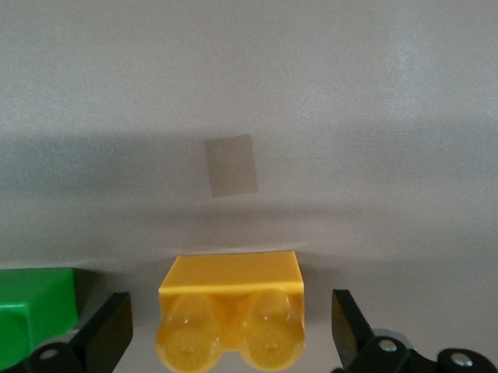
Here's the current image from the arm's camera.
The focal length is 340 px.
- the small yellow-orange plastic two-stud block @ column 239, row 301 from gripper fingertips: 2.2 cm.
